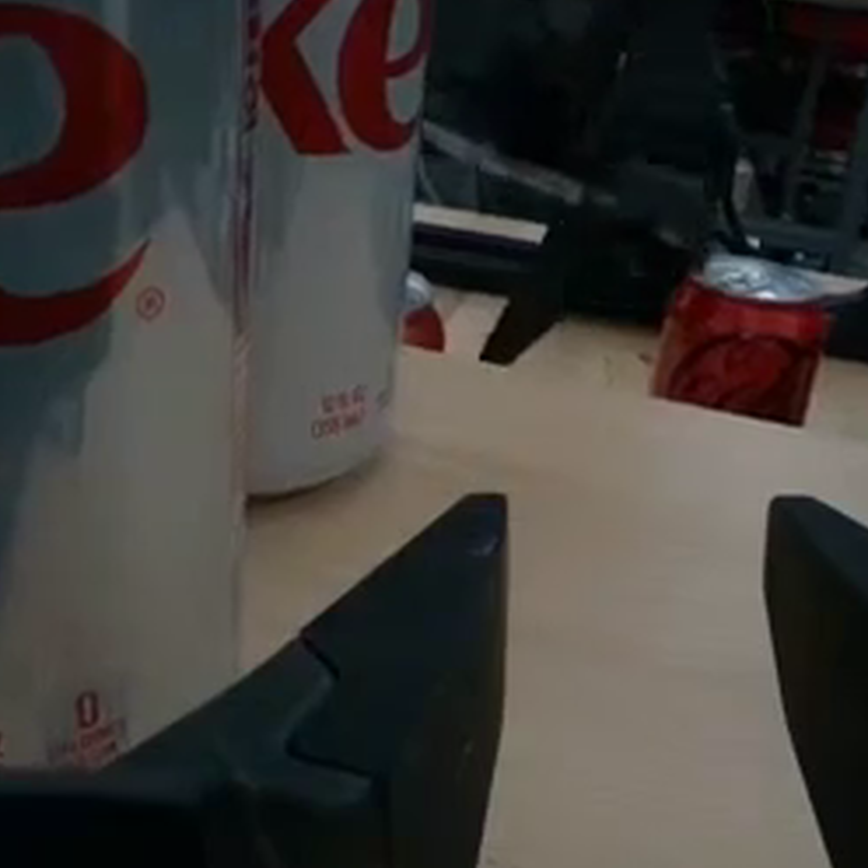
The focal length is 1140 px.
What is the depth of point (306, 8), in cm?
18.2
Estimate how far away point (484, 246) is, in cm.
79.8
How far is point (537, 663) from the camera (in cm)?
18.9
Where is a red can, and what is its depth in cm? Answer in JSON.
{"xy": [750, 323], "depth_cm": 43.6}
